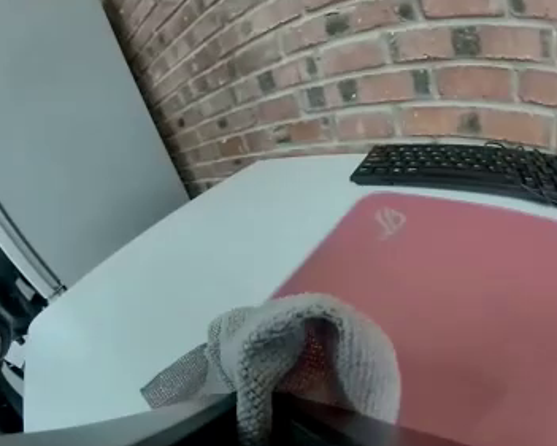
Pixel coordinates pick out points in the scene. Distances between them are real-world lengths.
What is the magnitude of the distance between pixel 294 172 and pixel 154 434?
0.429 metres

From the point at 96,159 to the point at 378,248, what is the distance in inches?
27.98

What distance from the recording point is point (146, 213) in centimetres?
68.4

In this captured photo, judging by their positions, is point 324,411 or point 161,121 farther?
point 161,121

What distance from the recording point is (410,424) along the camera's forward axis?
0.258 feet

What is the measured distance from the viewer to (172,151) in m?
0.843

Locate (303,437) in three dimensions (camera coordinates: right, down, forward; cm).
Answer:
(1.0, 6.8, 5.8)

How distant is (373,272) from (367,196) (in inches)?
5.25

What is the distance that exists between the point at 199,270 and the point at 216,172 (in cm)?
56.6

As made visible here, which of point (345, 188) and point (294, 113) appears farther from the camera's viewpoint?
point (294, 113)

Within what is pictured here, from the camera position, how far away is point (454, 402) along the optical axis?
81mm

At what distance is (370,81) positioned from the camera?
376 mm

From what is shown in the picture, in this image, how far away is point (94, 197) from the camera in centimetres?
55.8

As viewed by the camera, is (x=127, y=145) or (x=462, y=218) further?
(x=127, y=145)

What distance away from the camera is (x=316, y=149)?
0.508m

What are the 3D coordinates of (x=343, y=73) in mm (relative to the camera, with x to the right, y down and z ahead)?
(114, -260, 394)

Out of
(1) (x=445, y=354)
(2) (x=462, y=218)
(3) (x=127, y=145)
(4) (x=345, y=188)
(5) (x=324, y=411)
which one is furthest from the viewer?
(3) (x=127, y=145)

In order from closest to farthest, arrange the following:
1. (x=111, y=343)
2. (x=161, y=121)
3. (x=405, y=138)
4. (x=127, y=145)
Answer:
(x=111, y=343) → (x=405, y=138) → (x=127, y=145) → (x=161, y=121)

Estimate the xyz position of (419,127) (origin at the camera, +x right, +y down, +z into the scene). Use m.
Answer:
(0.229, -0.162, 0.366)

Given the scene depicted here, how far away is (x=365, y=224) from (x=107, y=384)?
0.273 m

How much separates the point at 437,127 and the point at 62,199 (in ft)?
2.689

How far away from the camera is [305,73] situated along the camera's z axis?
432mm

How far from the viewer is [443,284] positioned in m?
0.145
